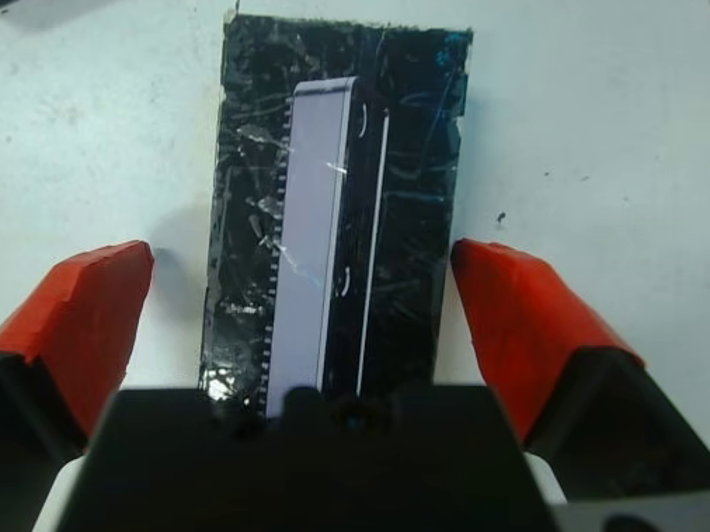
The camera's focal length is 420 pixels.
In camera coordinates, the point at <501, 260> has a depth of 10.0 cm.
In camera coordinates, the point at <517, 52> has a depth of 12.6 cm.
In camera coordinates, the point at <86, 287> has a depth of 8.2 cm.
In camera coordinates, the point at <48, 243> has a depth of 11.6 cm.
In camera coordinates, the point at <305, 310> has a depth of 9.9 cm.
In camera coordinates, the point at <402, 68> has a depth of 9.9 cm.
